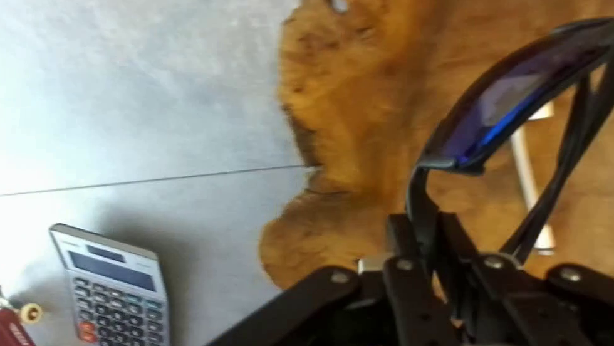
* **sensor-to-surface at 218,231 distance:** 38.4cm
* **the surface at 517,76/the surface at 301,271 farther from lens:** The surface at 301,271
* **the surface at 218,231 ↔ the surface at 301,271 distance:** 9.6cm
